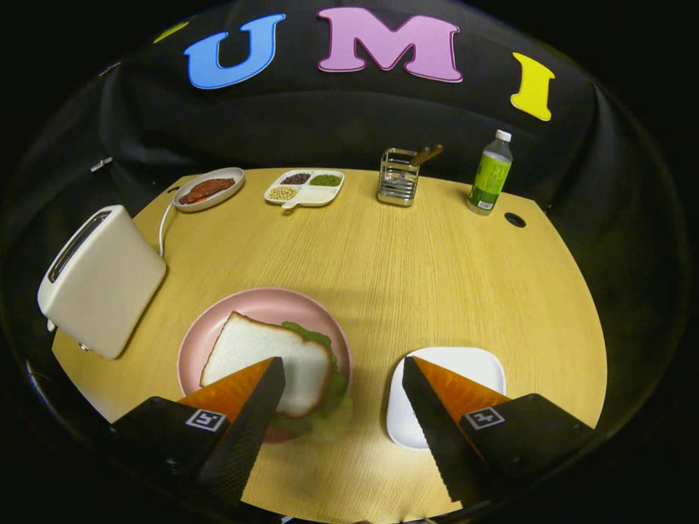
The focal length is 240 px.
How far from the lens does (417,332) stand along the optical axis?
26.4 cm

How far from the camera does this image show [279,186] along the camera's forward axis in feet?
1.651

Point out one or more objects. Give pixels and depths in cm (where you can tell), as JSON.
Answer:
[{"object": "leafy greens", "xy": [315, 338], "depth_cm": 23.8}, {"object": "toaster", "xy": [104, 280]}, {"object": "oval dish", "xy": [210, 189], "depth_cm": 51.8}, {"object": "metal utensil holder", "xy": [399, 178], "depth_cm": 42.4}, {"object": "white tray", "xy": [483, 364], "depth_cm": 21.8}, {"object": "green bottle", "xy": [491, 180], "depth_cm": 39.1}]

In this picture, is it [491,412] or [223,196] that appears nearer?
[491,412]

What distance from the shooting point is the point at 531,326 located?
253mm

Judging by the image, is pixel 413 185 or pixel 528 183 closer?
pixel 413 185

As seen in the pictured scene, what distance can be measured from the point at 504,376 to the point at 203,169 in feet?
3.302

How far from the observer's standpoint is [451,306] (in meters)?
0.287

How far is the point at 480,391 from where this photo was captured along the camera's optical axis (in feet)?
0.292

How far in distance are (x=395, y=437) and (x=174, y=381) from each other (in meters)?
0.274

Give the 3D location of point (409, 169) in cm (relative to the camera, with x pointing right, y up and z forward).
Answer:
(10.8, 19.2, 39.5)

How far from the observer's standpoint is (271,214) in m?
0.449

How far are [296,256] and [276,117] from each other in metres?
0.496

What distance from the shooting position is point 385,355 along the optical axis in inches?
9.68

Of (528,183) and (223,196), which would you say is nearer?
(223,196)

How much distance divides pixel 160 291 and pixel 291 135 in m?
0.559

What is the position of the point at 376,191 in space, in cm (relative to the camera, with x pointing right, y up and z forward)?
(5.8, 17.9, 50.2)

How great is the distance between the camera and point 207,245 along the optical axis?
388 millimetres
